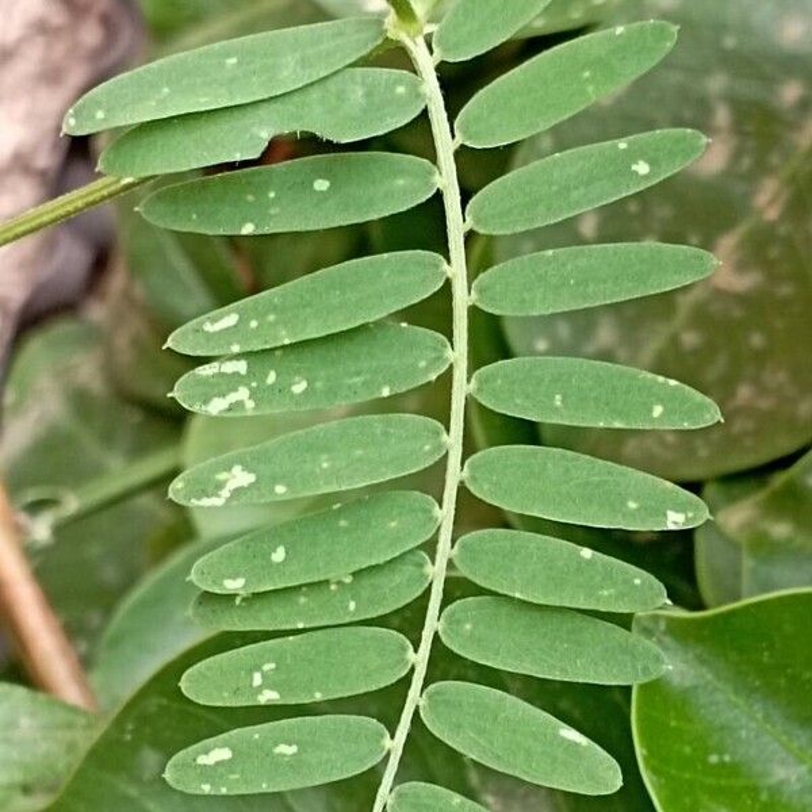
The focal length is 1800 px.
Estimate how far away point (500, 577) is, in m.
0.137
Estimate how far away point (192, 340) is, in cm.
13.4
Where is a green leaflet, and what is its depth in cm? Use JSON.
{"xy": [223, 73], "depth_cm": 13.3}
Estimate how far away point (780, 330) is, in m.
0.167
